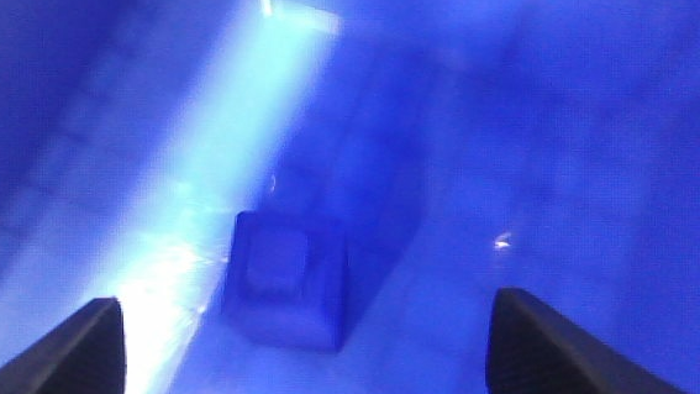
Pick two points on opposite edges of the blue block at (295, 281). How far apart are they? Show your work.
Real span ≈ 4.8 cm
Edge pixels: (227, 274), (342, 287)
Apparent span = √((342 - 227)² + (287 - 274)²) = 116 px
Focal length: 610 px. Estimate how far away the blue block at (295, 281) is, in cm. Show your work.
Depth = focal length × real span / apparent span = 610 × 4.8 / 116 = 25.2 cm
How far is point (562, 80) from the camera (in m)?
0.330
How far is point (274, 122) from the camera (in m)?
0.370
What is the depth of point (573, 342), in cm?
9.4
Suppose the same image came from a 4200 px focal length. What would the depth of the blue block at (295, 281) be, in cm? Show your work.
Depth = focal length × real span / apparent span = 4200 × 4.8 / 116 = 173.8 cm
